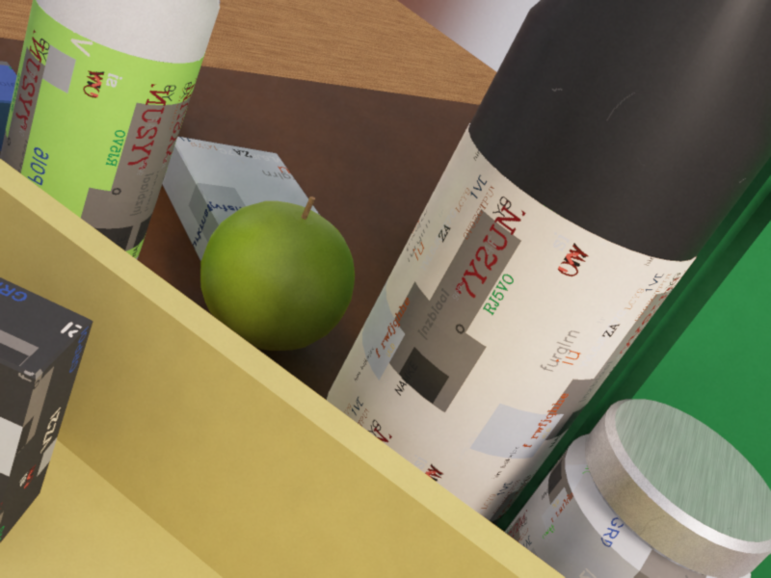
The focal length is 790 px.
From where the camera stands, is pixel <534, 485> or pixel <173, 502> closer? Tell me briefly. Pixel <173, 502>.
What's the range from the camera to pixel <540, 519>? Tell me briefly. Depth: 23.7 centimetres.
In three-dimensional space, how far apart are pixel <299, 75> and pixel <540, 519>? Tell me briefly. approx 351.4 centimetres
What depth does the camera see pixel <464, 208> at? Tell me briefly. Maybe 22.0 centimetres.
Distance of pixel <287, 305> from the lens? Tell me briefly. Roughly 32.2 centimetres from the viewpoint.
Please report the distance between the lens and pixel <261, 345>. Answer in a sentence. It's 33.8 centimetres away.
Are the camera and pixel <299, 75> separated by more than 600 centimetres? No.
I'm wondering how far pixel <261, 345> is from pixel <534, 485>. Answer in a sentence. That's roughly 12.6 centimetres.
